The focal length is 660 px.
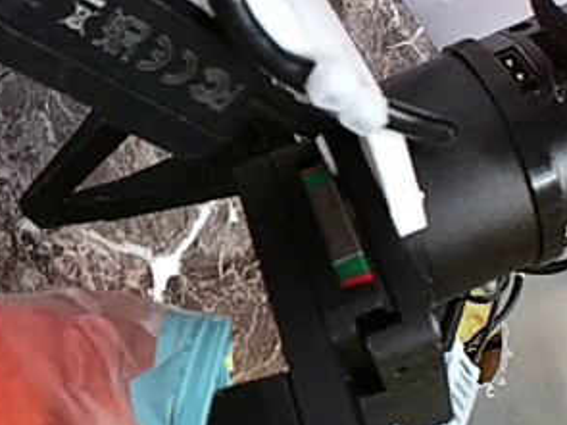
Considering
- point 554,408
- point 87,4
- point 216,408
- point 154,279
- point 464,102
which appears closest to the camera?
point 87,4

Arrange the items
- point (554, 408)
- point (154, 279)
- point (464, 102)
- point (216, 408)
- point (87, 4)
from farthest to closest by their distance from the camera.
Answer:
point (554, 408), point (154, 279), point (464, 102), point (216, 408), point (87, 4)

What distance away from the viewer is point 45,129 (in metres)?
0.278

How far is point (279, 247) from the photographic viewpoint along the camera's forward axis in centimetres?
13.0

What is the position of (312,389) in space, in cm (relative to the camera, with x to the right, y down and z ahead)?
(0.6, 3.1, 11.5)

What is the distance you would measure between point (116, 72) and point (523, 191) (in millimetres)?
91

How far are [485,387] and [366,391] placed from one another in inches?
15.06

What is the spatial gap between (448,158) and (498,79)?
0.023 m

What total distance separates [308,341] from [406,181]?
3.7 centimetres

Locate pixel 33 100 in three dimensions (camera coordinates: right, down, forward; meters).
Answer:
(-0.112, -0.051, 0.279)

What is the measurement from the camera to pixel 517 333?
53.5 cm

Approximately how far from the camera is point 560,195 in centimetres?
14.0

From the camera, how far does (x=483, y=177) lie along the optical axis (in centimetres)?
13.9

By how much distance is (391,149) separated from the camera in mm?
128

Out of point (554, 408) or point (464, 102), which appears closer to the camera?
point (464, 102)

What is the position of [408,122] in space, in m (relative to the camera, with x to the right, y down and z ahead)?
(0.025, -0.018, 0.130)

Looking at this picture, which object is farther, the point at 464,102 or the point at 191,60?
the point at 464,102

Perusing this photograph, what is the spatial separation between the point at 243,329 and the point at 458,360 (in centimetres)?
20.5

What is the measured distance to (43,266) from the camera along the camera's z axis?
257mm

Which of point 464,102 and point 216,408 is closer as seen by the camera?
point 216,408

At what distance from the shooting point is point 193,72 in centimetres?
10.5

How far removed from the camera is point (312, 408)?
0.113 meters

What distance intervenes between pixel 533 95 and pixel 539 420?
460 millimetres
